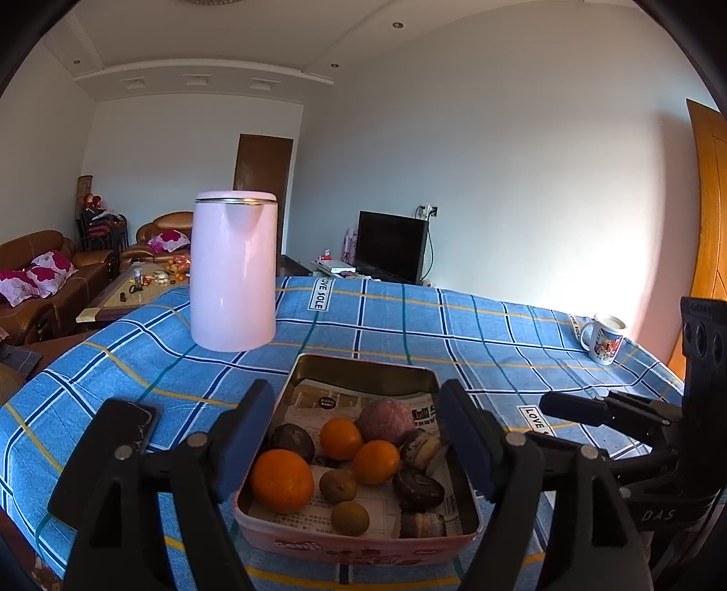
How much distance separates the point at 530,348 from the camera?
1.591ft

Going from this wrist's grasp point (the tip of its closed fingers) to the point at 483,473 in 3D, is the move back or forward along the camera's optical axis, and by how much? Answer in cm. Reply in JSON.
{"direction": "back", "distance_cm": 6.3}

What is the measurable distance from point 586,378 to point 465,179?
152.7cm

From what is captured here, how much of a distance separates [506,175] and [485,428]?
5.438ft

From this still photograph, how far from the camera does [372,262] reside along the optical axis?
2180mm

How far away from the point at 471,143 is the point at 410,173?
0.61 metres

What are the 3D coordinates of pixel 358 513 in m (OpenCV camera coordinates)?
(0.002, 0.133, 0.149)

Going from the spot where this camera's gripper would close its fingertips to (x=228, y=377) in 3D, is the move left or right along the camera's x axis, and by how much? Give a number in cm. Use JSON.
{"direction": "left", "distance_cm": 14.9}

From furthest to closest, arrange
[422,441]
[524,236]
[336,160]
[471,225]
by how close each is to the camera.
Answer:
[336,160] > [471,225] > [524,236] > [422,441]

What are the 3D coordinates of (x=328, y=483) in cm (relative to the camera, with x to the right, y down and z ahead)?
(-1.9, 12.2, 17.0)

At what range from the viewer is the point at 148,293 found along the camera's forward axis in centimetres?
135.1

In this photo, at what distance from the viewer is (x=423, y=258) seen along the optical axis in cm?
174.8

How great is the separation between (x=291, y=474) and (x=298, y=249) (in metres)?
4.06

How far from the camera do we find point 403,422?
0.22 m

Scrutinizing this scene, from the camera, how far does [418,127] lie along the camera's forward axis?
5.816 feet

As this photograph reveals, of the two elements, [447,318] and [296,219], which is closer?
[447,318]

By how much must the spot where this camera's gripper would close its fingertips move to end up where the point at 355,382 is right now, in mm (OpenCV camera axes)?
(0, 45, 177)

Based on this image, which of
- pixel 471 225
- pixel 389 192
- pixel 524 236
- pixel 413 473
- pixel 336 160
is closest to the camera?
pixel 413 473

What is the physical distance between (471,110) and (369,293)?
5.514 feet

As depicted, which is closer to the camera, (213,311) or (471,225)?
(213,311)

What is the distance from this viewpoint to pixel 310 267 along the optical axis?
3679 mm

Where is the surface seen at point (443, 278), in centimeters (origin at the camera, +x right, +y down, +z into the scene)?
(59.2, -21.8, 179.8)

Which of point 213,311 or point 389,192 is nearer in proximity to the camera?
point 213,311

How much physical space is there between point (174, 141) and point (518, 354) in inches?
177.98

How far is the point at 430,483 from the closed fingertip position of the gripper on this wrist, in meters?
0.12

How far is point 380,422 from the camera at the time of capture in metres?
0.21

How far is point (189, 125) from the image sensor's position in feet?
9.29
